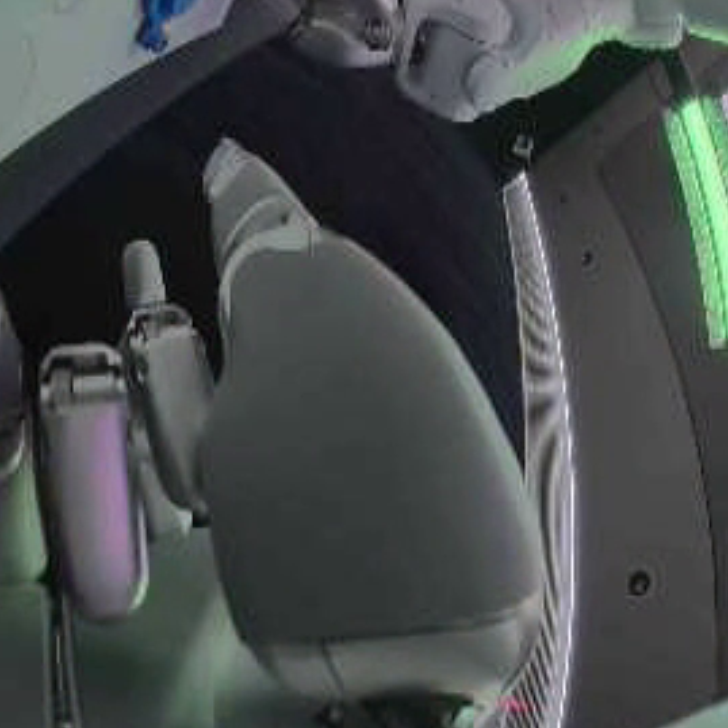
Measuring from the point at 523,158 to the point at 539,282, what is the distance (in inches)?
39.45

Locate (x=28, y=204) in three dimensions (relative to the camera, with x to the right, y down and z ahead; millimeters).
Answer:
(-276, -106, 202)

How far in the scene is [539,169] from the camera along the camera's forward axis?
7.967 ft

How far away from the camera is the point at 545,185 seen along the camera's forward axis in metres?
2.32

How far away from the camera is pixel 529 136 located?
2.38 m

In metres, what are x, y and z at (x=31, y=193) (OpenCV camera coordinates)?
(-0.269, -0.112, 0.198)

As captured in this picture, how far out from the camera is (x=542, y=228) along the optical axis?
2.15 metres

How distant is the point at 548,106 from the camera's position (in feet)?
7.43

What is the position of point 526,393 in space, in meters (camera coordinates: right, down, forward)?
(0.740, 0.116, 1.627)

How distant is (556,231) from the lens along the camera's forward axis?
6.710ft

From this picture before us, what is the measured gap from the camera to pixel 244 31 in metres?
0.43

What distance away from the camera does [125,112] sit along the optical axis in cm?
27.2

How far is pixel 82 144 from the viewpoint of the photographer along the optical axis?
0.23 meters
